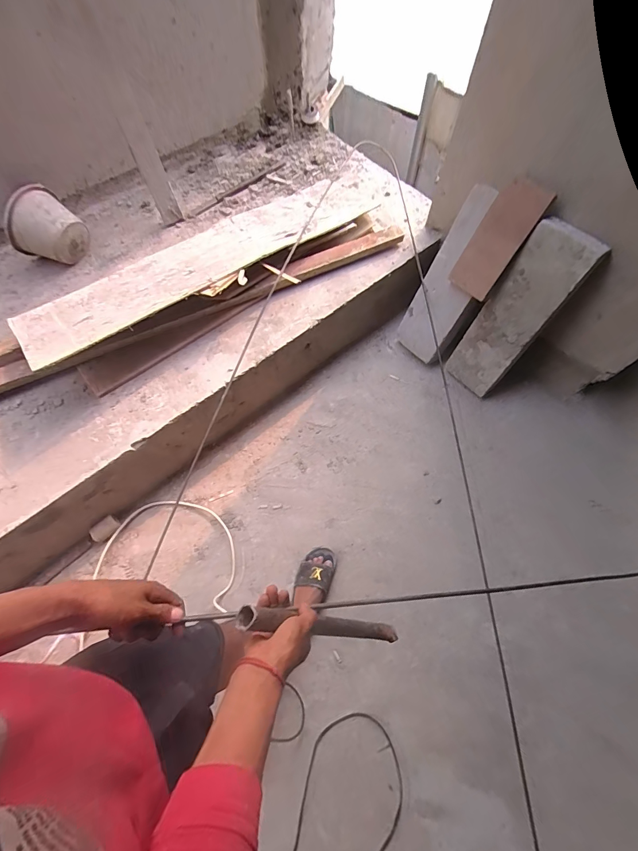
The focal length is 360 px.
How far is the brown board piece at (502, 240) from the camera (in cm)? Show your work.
Edge pixels: (535, 183), (462, 291)
Real size ~ 39.9 cm
Size in pixels = sqrt((535 - 462)**2 + (291 - 183)**2) = 130 px
Depth = focal length * real size / size in pixels = 360 * 39.9 / 130 = 110.5 cm
